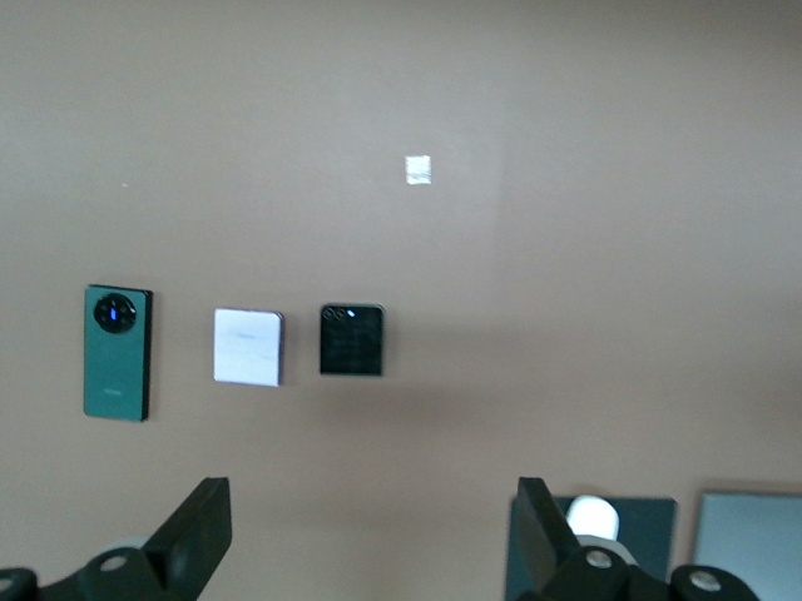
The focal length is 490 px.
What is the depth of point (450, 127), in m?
0.524
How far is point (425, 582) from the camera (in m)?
0.606
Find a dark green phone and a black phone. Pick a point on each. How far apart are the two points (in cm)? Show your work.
Dark green phone: at (115, 312), depth ~ 54.5 cm
Black phone: at (352, 328), depth ~ 55.4 cm
Difference in the image plane ~ 26.8 cm
Depth difference = 55.4 - 54.5 = 0.9 cm
Distance = sqrt(difference in the image plane**2 + depth difference**2) = sqrt(26.8**2 + 0.9**2) = 26.8 cm
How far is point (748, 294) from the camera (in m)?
0.554
